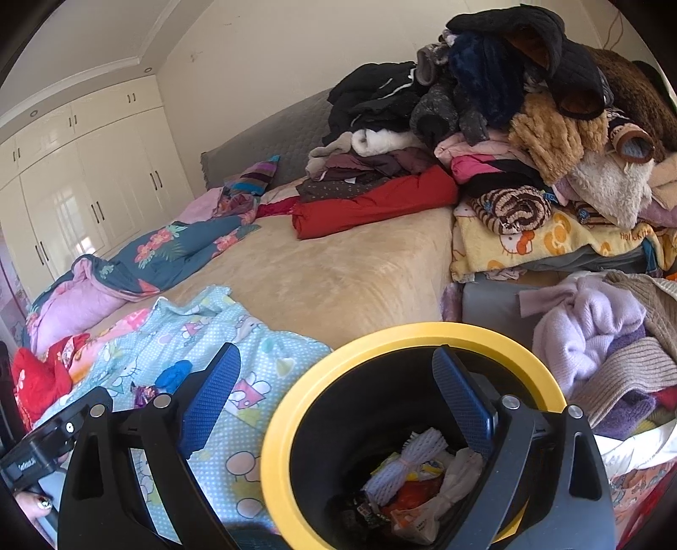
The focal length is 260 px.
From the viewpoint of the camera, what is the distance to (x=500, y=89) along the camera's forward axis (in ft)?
1.35

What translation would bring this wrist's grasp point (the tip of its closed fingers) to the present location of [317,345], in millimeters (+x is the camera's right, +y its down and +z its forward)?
(-28, 59, 233)

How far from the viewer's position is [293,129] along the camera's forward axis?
55.80 inches

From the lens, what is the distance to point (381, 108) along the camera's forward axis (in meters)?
0.70

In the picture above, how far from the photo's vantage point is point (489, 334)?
9.23 inches

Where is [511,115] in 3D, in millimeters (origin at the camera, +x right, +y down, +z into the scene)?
(413, -383, 418)

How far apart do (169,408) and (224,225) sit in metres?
1.16

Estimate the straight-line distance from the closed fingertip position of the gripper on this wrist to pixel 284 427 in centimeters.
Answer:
14.6

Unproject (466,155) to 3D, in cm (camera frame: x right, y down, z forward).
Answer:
(36.1, -34.0, 59.8)

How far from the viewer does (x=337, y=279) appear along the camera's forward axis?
503 mm

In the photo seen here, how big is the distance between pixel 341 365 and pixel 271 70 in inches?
80.37

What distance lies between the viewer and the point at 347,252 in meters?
0.60

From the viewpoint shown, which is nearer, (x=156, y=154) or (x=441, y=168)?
(x=441, y=168)

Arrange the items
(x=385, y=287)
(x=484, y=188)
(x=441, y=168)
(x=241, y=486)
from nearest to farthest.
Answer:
(x=241, y=486) < (x=385, y=287) < (x=484, y=188) < (x=441, y=168)

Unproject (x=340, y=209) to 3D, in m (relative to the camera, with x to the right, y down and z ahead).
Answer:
(0.011, -0.199, 0.737)

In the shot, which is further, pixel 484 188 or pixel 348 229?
pixel 348 229

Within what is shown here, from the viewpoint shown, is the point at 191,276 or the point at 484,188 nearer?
the point at 484,188

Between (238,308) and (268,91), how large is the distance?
5.990 ft

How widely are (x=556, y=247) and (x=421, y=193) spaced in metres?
0.40

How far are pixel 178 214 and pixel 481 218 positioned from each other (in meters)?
3.12

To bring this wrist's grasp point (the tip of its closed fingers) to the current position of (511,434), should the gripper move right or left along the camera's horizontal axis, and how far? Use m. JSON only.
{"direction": "right", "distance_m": 0.049}

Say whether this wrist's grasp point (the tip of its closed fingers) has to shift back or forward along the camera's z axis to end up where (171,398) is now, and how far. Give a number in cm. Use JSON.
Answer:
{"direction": "back", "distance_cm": 5.7}

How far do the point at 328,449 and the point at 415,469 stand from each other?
0.543 feet

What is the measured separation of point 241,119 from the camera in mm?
1795

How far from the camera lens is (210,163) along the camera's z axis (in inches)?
78.50

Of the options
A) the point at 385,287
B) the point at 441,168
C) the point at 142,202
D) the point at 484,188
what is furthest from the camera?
the point at 142,202

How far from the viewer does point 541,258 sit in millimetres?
510
